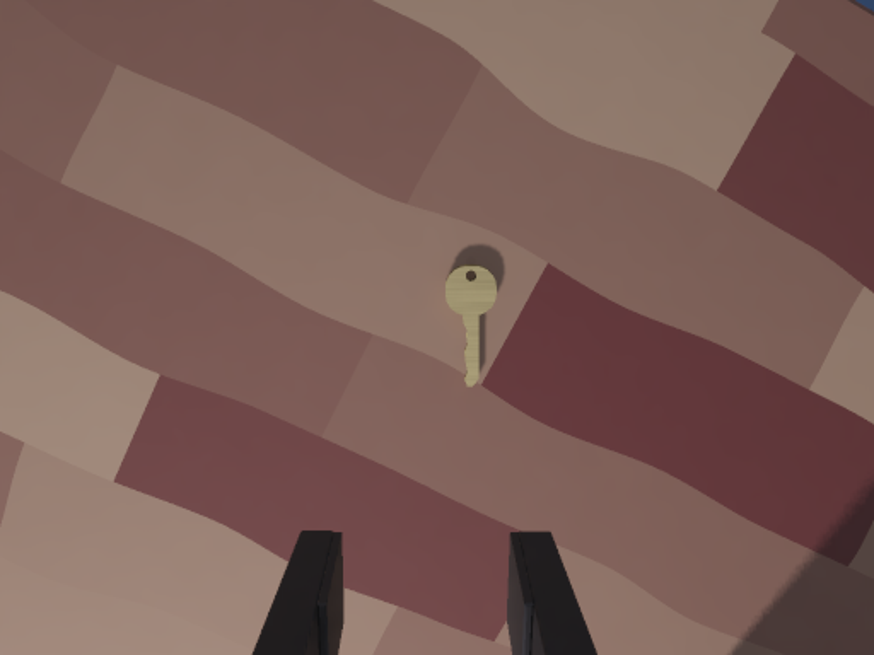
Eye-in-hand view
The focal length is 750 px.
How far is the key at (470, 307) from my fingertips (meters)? approximately 0.158 meters
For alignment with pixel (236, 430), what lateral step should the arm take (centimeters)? 7.6 centimeters left
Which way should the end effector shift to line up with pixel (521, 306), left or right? right
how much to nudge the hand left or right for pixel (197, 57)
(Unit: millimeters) 79 millimeters left
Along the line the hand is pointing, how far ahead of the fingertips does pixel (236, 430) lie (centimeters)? approximately 16.0 centimeters
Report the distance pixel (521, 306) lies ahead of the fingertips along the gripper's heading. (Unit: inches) approximately 6.3 inches
